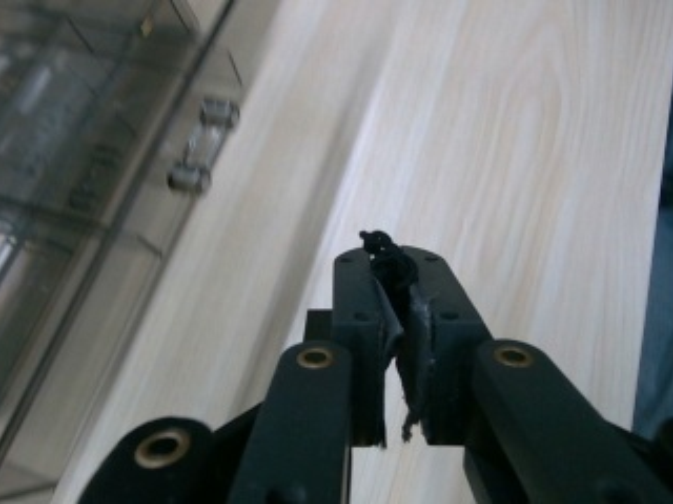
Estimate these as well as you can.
Prompt: Please report the distance between the lens and the surface at [223, 246].
(A) 10 cm
(B) 23 cm
(C) 105 cm
(D) 49 cm
Response: B

Prompt: Please report the distance between the lens and the surface at [284, 190].
(A) 23 cm
(B) 36 cm
(C) 15 cm
(D) 10 cm
Response: A

Prompt: Please report the distance between the lens and the surface at [547, 22].
(A) 35 cm
(B) 25 cm
Response: B

Prompt: Please report the distance between the lens and the surface at [232, 301].
(A) 22 cm
(B) 47 cm
Response: A

Prompt: Please report the distance between the lens and the surface at [280, 47].
(A) 44 cm
(B) 27 cm
(C) 72 cm
(D) 16 cm
Response: B

Prompt: Please report the distance between the lens and the surface at [472, 442].
(A) 7 cm
(B) 4 cm
Response: A

Prompt: From where this photo was taken, how far away is the surface at [251, 66]?
(A) 55 cm
(B) 13 cm
(C) 27 cm
(D) 6 cm
Response: C

Prompt: Let me check the distance from the surface at [232, 301] to the surface at [280, 47].
(A) 15 cm
(B) 47 cm
(C) 9 cm
(D) 27 cm
Response: A

